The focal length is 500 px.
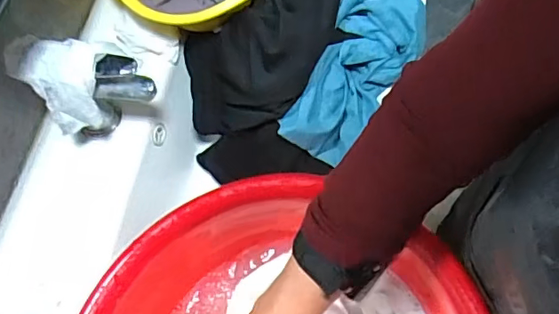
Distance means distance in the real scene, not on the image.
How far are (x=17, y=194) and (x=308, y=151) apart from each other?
36.5 cm

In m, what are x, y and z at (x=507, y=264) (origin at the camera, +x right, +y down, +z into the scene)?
(0.156, 0.074, 0.332)

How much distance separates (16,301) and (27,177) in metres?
0.15

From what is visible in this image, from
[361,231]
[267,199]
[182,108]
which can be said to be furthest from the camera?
[182,108]

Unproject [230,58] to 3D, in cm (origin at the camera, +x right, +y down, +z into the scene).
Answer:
(-6.3, -13.2, 67.2)

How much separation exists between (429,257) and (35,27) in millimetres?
541

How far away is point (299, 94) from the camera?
647mm

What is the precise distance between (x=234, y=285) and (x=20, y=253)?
259 mm

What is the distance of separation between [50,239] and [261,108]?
0.29 metres

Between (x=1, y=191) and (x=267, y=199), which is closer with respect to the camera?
(x=267, y=199)

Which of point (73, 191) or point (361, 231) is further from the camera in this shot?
point (73, 191)

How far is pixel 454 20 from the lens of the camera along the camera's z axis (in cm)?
94.6

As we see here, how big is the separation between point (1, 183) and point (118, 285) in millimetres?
262

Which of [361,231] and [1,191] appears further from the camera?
[1,191]

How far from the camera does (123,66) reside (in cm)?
56.2

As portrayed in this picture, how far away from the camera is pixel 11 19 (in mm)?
623

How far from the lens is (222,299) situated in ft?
1.92

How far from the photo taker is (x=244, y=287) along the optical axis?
1.881 ft

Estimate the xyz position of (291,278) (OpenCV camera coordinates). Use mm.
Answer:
(12, 98, 421)

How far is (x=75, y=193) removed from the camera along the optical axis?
0.66 meters

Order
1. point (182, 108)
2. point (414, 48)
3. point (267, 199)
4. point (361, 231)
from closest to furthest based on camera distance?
point (361, 231) < point (267, 199) < point (414, 48) < point (182, 108)

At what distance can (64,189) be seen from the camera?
0.67 m

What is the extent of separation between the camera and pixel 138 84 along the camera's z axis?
0.58 m
